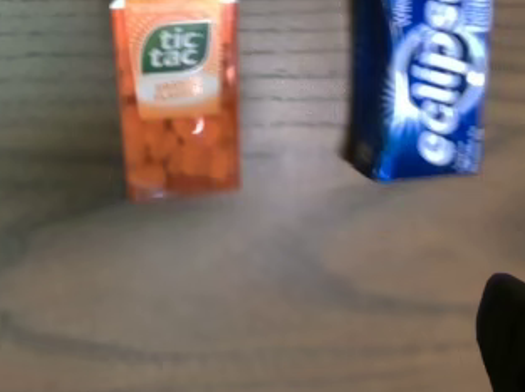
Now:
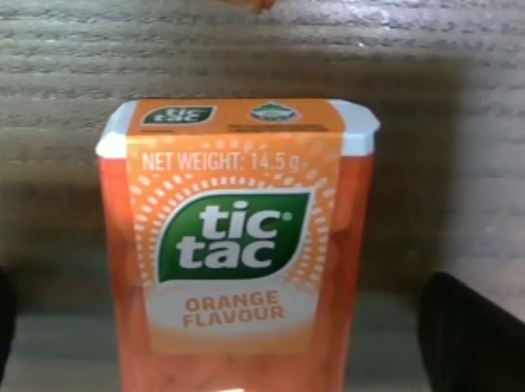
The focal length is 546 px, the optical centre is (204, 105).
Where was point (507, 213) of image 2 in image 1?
[311, 53]
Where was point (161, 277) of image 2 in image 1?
[143, 72]
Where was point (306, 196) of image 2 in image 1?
[208, 24]
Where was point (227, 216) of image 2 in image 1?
[172, 37]
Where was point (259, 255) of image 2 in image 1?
[189, 57]
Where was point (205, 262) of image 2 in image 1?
[164, 62]
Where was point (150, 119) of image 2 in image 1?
out of view
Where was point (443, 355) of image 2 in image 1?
on the gripper
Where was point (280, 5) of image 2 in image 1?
out of view
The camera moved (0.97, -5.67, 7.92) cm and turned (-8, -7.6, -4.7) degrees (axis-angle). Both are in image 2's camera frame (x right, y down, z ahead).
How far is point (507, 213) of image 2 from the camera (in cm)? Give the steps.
Same point in image 1: (311, 53)
Lens distortion: small
Without the rotation = (311, 53) rotated by (8, 7.6, 4.7) degrees = (400, -16)
Disparity in y = -16 - 213 = -229 px
Pixels from centre = -16 - 105 = -121 px
Depth = (focal length * move down - pixels from centre * move ahead) / disparity = (546 * (-5.67) - (-121) * 7.92) / (-229) = (-3095.82 - (-958.32)) / (-229) = -2137.5 / (-229) = 9.3 cm
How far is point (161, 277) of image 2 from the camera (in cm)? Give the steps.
Same point in image 1: (143, 72)
Lens distortion: small
Without the rotation = (143, 72) rotated by (8, 7.6, 4.7) degrees = (221, -7)
Disparity in y = -7 - 277 = -284 px
Pixels from centre = -7 - 105 = -112 px
Depth = (focal length * move down - pixels from centre * move ahead) / disparity = (546 * (-5.67) - (-112) * 7.92) / (-284) = (-3095.82 - (-887.04)) / (-284) = -2208.78 / (-284) = 7.8 cm
